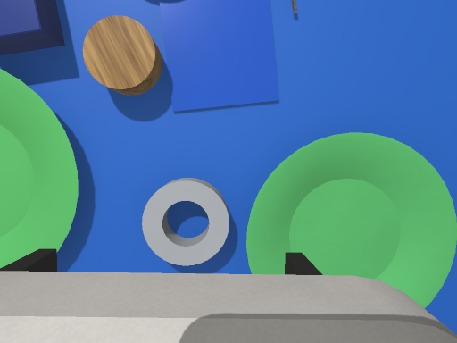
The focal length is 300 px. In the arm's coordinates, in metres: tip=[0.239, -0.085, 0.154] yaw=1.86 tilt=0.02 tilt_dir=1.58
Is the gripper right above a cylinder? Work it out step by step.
Cylinder: at (122, 55)
Where the gripper would land: (188, 225)
Gap right in the image ~ -0.040 m
Gap up in the image ~ 0.115 m
Image right, in the arm's axes = (cos(yaw), sin(yaw)) = (cos(1.86), sin(1.86)) = (-0.285, 0.958)
Image up, in the arm's axes = (-sin(yaw), cos(yaw)) = (-0.958, -0.285)
Move = gap right * image right + gap up * image up = -0.040 * (-0.285, 0.958) + 0.115 * (-0.958, -0.285) = (-0.099, -0.071) m
New position = tip + move = (0.239, -0.085) + (-0.099, -0.071) = (0.140, -0.156) m
Distance to move = sqrt((-0.099)**2 + (-0.071)**2) = 0.122 m
Lined up (within 0.02 m)? 0.122 >= 0.02, so no
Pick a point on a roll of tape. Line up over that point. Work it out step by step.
Roll of tape: at (176, 243)
Where the gripper would land: (188, 225)
Gap right in the image ~ -0.006 m
Gap up in the image ~ -0.009 m
Image right, in the arm's axes = (cos(yaw), sin(yaw)) = (cos(1.86), sin(1.86)) = (-0.285, 0.958)
Image up, in the arm's axes = (-sin(yaw), cos(yaw)) = (-0.958, -0.285)
Move = gap right * image right + gap up * image up = -0.006 * (-0.285, 0.958) + (-0.009) * (-0.958, -0.285) = (0.010, -0.003) m
New position = tip + move = (0.239, -0.085) + (0.010, -0.003) = (0.249, -0.088) m
Distance to move = sqrt(0.010**2 + (-0.003)**2) = 0.010 m
Lined up already (within 0.02 m)? 0.010 < 0.02, so yes
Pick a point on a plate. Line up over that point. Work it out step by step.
Plate: at (357, 214)
Where the gripper would land: (188, 225)
Gap right in the image ~ 0.127 m
Gap up in the image ~ 0.010 m
Image right, in the arm's axes = (cos(yaw), sin(yaw)) = (cos(1.86), sin(1.86)) = (-0.285, 0.958)
Image up, in the arm's axes = (-sin(yaw), cos(yaw)) = (-0.958, -0.285)
Move = gap right * image right + gap up * image up = 0.127 * (-0.285, 0.958) + 0.010 * (-0.958, -0.285) = (-0.046, 0.119) m
New position = tip + move = (0.239, -0.085) + (-0.046, 0.119) = (0.193, 0.034) m
Distance to move = sqrt((-0.046)**2 + 0.119**2) = 0.128 m
Lined up already (within 0.02 m)? 0.128 >= 0.02, so no
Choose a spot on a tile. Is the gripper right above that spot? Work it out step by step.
Tile: at (219, 53)
Where the gripper would land: (188, 225)
Gap right in the image ~ 0.021 m
Gap up in the image ~ 0.125 m
Image right, in the arm's axes = (cos(yaw), sin(yaw)) = (cos(1.86), sin(1.86)) = (-0.285, 0.958)
Image up, in the arm's axes = (-sin(yaw), cos(yaw)) = (-0.958, -0.285)
Move = gap right * image right + gap up * image up = 0.021 * (-0.285, 0.958) + 0.125 * (-0.958, -0.285) = (-0.126, -0.016) m
New position = tip + move = (0.239, -0.085) + (-0.126, -0.016) = (0.113, -0.101) m
Distance to move = sqrt((-0.126)**2 + (-0.016)**2) = 0.127 m
Lined up (within 0.02 m)? 0.127 >= 0.02, so no
